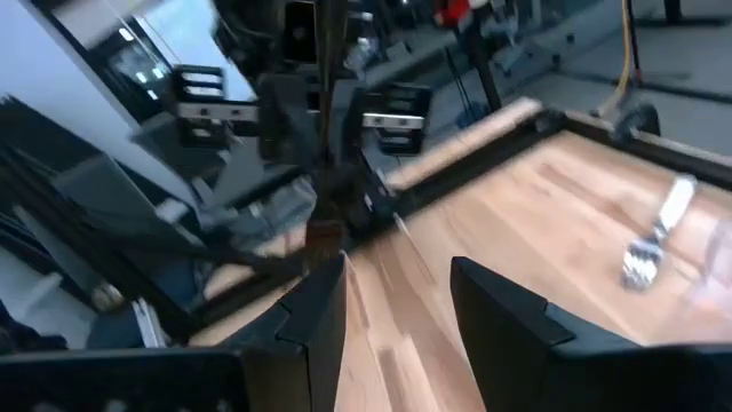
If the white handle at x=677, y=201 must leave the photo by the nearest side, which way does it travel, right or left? Right
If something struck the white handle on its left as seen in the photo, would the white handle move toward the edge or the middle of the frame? The edge
